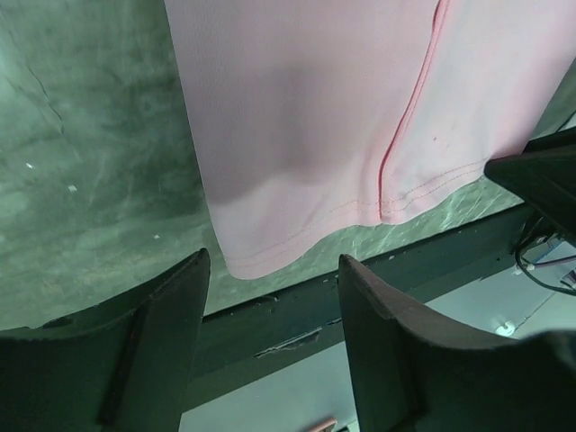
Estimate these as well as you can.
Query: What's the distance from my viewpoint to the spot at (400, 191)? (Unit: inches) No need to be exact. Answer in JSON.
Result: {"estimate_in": 9}
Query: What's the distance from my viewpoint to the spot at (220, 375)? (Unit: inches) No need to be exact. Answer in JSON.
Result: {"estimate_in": 11}
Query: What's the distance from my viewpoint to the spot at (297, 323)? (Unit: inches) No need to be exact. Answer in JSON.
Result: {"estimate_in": 11}
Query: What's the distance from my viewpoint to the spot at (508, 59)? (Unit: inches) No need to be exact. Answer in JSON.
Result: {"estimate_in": 8}
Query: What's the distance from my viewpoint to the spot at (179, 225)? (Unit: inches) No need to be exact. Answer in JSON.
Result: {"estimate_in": 7}
